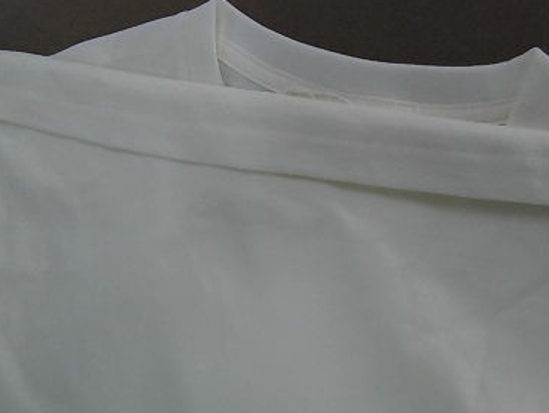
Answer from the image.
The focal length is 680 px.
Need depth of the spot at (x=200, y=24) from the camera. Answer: 36.6 cm
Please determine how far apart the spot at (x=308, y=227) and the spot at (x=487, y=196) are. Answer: 8.9 cm
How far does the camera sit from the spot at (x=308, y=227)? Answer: 34.3 cm
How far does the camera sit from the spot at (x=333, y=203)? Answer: 33.8 cm
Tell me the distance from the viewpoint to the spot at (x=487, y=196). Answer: 30.7 cm
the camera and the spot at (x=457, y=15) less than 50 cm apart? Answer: yes
